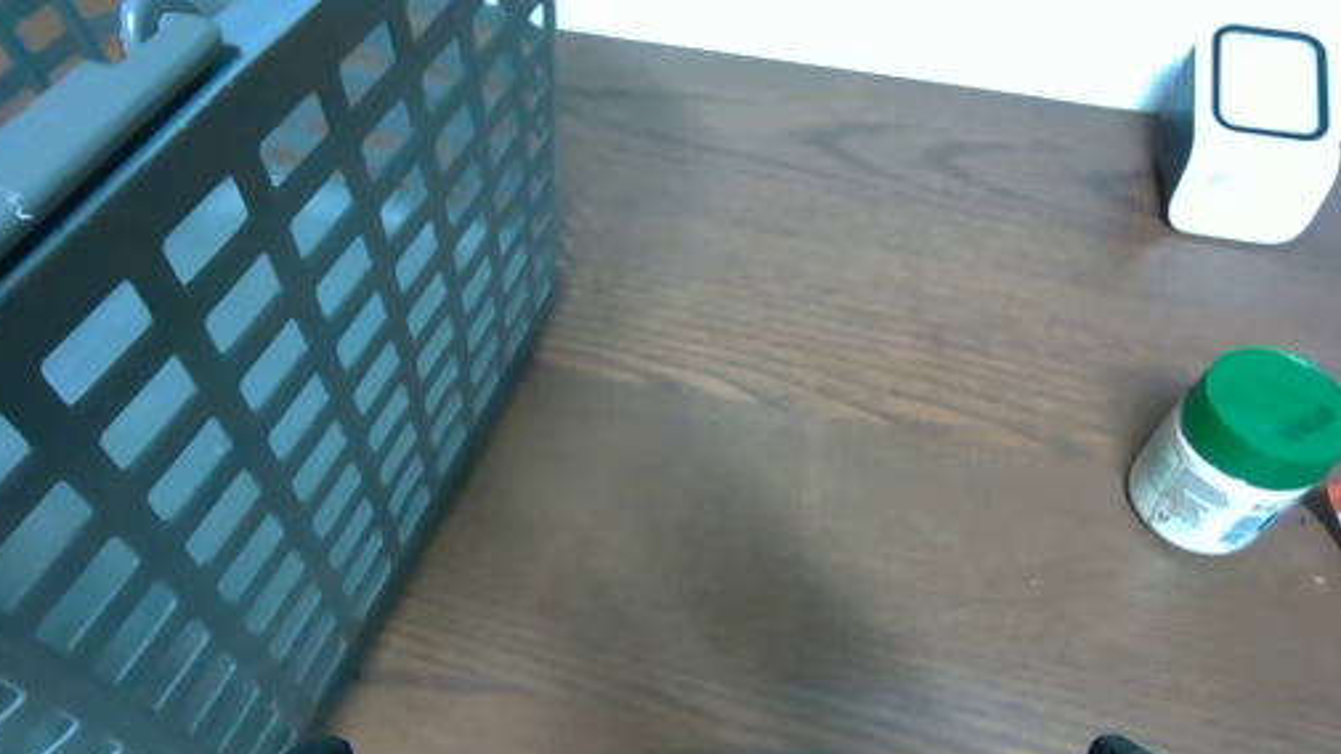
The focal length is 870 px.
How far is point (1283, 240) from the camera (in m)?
0.555
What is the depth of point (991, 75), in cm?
65.1
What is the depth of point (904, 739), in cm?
37.0
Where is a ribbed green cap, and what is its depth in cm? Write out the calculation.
Position in the image: (1267, 410)
Edge pixels: (1212, 368), (1327, 471)
Size in pixels = √((1327 − 1212)² + (471 − 368)²) = 154 px
True size ≈ 6.2 cm
Depth = focal length × true size ÷ size in pixels = 870 × 6.2 ÷ 154 = 35.0 cm
